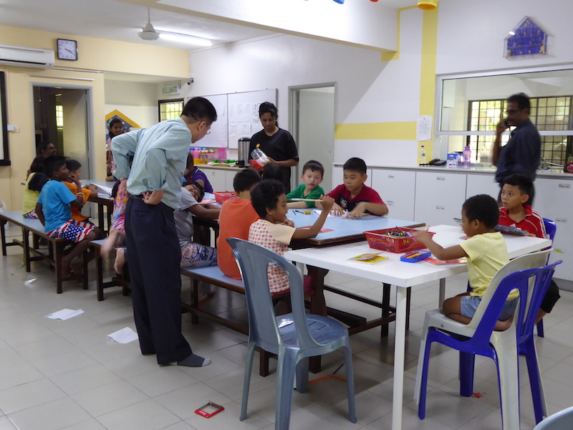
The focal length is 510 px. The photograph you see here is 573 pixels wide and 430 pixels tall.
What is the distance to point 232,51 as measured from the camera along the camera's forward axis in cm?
798

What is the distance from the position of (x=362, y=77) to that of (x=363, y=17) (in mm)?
964

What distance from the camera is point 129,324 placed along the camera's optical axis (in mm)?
3430

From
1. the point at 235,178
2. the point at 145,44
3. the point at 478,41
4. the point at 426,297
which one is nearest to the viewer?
the point at 235,178

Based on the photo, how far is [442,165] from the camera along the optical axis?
17.4 ft

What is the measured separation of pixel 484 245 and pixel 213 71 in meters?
7.06

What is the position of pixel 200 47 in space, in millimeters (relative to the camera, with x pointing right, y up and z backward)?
(-1421, 2754, -8383)

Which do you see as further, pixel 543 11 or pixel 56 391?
pixel 543 11

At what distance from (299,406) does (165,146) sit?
1.38 metres

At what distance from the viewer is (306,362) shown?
2.46 meters

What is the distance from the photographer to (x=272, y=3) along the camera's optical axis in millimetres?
4480

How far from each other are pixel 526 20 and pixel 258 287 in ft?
13.6

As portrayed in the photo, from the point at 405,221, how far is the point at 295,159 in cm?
174

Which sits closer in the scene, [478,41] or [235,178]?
[235,178]

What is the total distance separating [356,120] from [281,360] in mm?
4771

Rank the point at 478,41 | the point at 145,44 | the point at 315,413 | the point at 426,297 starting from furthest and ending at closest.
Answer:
the point at 145,44 → the point at 478,41 → the point at 426,297 → the point at 315,413

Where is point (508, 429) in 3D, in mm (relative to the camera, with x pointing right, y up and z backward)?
(856, -828, -1966)

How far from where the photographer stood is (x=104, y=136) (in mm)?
7926

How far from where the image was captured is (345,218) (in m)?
3.27

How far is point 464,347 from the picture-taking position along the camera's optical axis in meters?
2.05

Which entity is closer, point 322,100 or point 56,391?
point 56,391

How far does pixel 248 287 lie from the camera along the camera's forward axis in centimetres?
211

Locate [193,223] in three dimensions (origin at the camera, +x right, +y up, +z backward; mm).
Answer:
(-692, -61, -3768)
